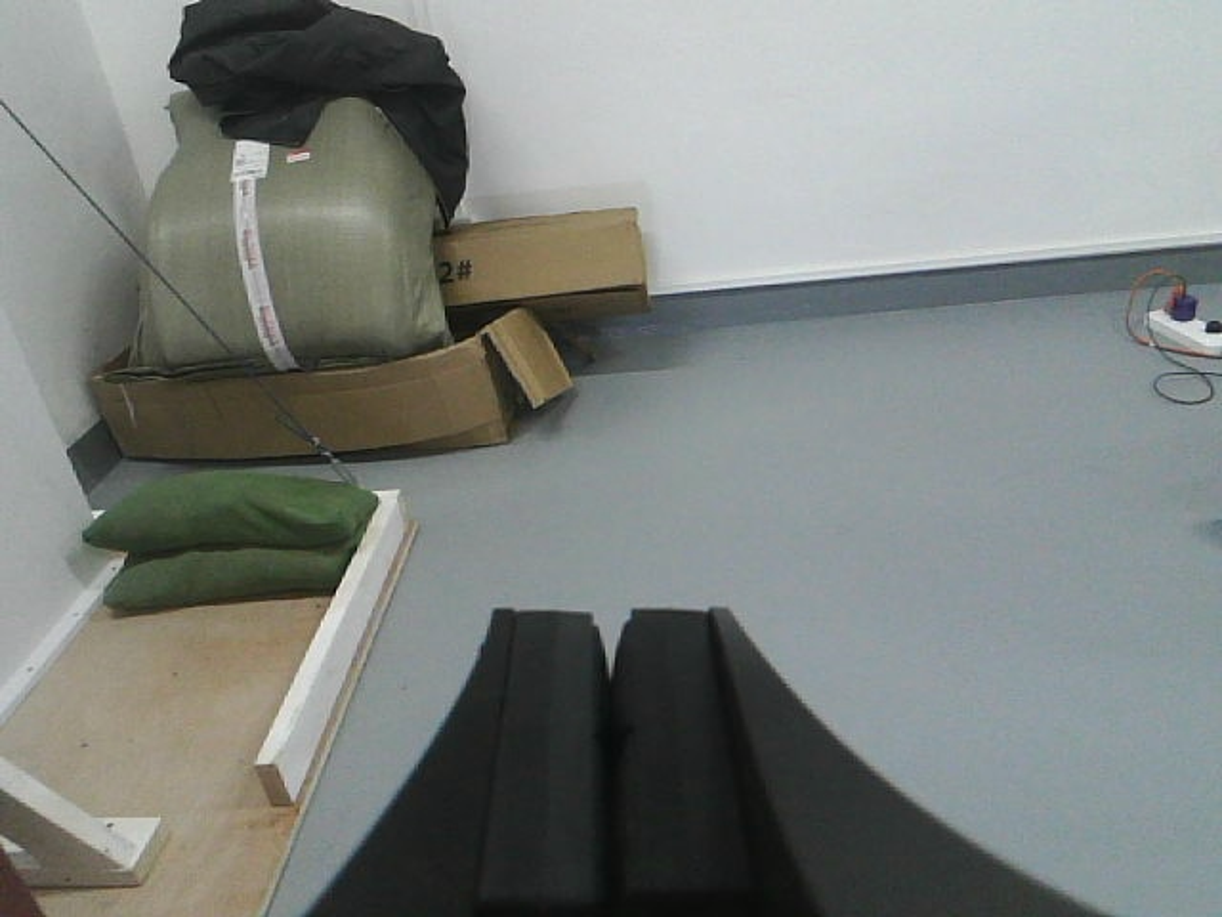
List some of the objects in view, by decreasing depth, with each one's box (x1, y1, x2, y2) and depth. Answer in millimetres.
brown cardboard box: [433, 208, 649, 323], 2143 mm
white power strip: [1148, 309, 1222, 357], 2095 mm
brown cardboard box: [90, 309, 571, 460], 1988 mm
black jacket: [170, 0, 468, 220], 1951 mm
green sandbag: [130, 92, 451, 374], 1887 mm
green sandbag: [103, 537, 359, 611], 1617 mm
green sandbag: [82, 470, 378, 554], 1594 mm
wooden platform frame: [0, 491, 416, 917], 1137 mm

